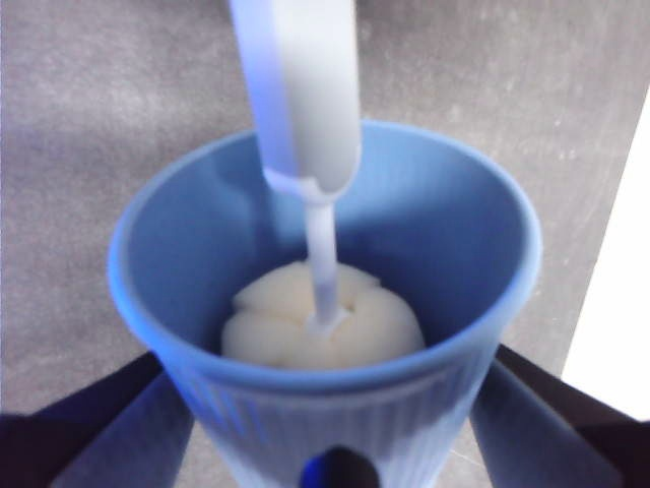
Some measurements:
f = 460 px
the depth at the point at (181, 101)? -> 19.4cm
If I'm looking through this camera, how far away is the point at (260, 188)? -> 11.8cm
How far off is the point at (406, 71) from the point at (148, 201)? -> 23.4cm
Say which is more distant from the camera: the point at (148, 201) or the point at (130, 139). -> the point at (130, 139)
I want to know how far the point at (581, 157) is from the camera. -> 53.8cm
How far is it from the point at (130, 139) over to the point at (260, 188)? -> 9.6cm
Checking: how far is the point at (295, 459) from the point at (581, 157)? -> 56.5cm
